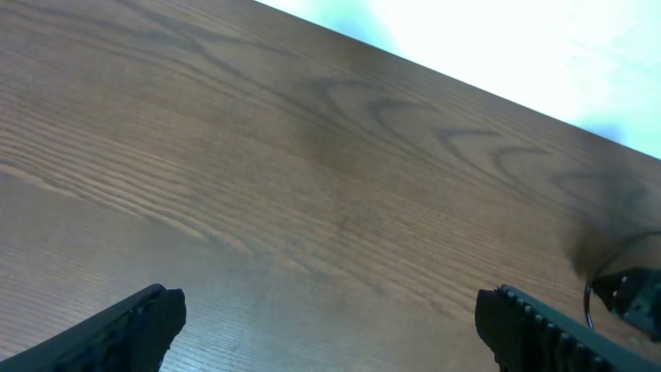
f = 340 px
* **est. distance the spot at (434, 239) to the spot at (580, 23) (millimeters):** 312
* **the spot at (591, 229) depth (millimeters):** 517
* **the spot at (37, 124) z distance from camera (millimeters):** 413
